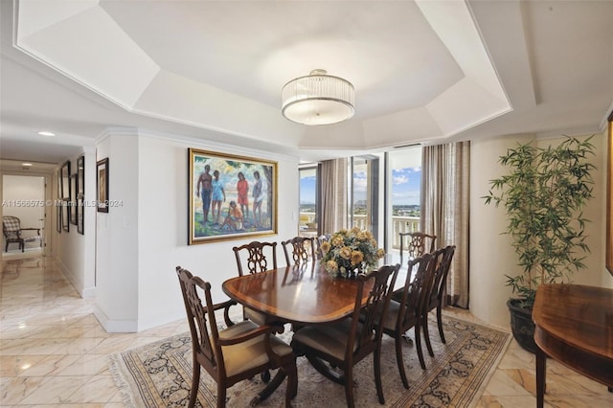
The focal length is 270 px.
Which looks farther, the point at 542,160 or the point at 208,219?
the point at 208,219

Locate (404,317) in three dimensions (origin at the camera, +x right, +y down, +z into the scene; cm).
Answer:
(84, 97, 231)

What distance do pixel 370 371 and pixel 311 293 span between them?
0.91m

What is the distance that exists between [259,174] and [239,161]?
0.39 m

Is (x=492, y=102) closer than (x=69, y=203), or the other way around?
(x=492, y=102)

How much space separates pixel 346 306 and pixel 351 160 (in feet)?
12.8

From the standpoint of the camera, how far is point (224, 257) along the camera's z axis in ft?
12.5

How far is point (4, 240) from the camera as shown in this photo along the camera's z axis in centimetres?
737

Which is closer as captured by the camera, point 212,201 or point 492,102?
point 492,102

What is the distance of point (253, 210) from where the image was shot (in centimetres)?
410

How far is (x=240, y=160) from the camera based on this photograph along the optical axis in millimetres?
3887

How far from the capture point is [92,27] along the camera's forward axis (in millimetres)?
1723

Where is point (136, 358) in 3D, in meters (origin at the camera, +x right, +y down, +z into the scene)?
(-1.56, 1.42, 2.48)

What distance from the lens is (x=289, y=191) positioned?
4738 millimetres

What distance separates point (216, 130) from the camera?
3.12 m

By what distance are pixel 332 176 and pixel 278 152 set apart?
153cm

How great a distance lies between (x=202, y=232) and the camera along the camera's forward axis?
351cm

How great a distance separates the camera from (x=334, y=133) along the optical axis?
402 centimetres

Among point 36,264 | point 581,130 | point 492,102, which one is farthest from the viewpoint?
point 36,264

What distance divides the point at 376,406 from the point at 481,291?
92.1 inches

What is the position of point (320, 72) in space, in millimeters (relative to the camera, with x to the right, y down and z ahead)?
(116, -1101, 2260)

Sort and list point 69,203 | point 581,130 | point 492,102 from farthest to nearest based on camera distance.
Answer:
point 69,203, point 581,130, point 492,102

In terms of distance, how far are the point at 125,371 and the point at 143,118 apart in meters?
2.28
